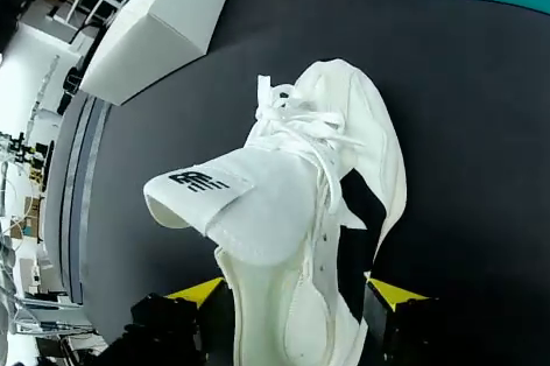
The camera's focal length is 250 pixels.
> need width of the tongue
Use metres. Just the number.
0.058
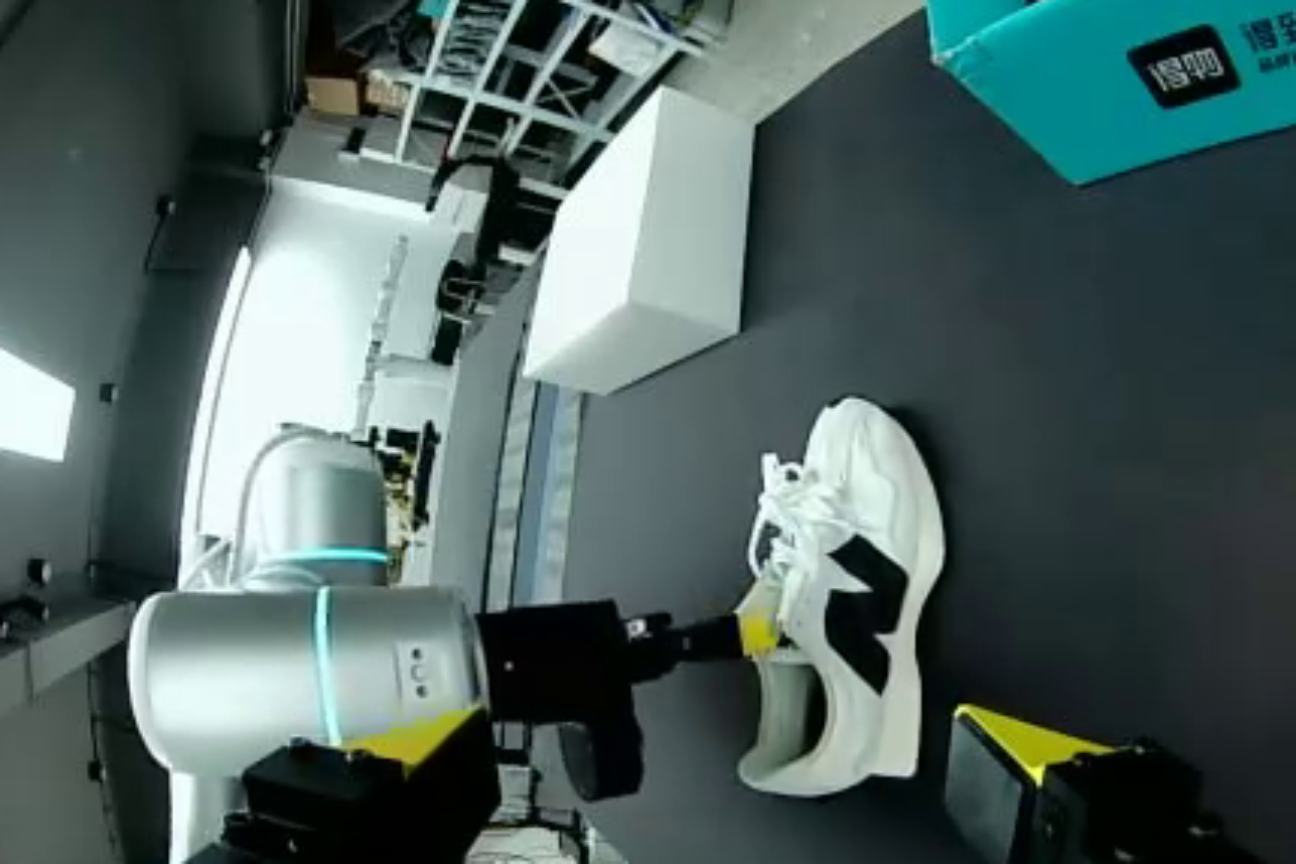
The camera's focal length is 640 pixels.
> need width of the shoe near <844, 551>
Use metres. Just the number.
0.115
